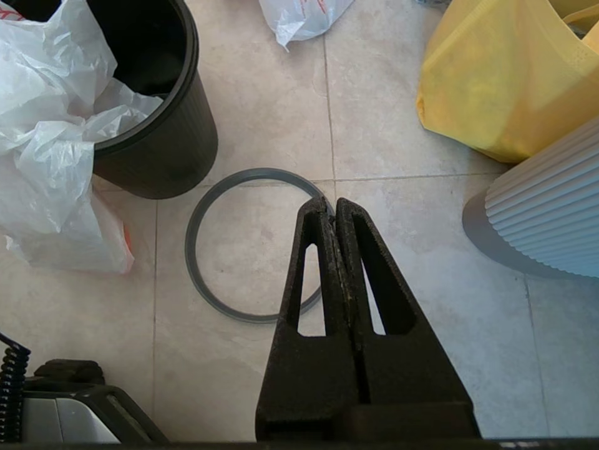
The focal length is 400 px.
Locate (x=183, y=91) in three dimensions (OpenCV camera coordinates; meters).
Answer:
(-0.124, -0.144, 0.432)

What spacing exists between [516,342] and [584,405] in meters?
0.14

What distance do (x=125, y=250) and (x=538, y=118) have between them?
0.54 metres

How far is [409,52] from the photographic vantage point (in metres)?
0.70

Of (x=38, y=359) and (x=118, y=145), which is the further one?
(x=38, y=359)

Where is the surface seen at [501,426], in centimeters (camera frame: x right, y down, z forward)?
(31.4, 31.2, 60.6)

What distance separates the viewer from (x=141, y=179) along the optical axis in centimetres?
54.1

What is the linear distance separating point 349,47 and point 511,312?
0.52 meters

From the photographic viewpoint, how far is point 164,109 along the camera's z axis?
420 millimetres

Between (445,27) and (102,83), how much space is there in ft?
1.57

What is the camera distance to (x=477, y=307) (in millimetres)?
635

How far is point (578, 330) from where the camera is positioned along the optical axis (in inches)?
24.71

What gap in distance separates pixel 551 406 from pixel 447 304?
22.4 centimetres

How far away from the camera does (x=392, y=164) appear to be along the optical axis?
669 mm

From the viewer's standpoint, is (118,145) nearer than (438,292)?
Yes

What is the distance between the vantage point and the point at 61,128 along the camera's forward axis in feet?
1.35

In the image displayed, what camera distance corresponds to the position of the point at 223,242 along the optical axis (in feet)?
2.13

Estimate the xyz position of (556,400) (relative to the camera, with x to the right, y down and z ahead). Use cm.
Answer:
(40.4, 27.5, 61.3)

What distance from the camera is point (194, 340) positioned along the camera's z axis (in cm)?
62.2

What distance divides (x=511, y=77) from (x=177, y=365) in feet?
2.04

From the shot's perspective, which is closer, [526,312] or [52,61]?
[52,61]
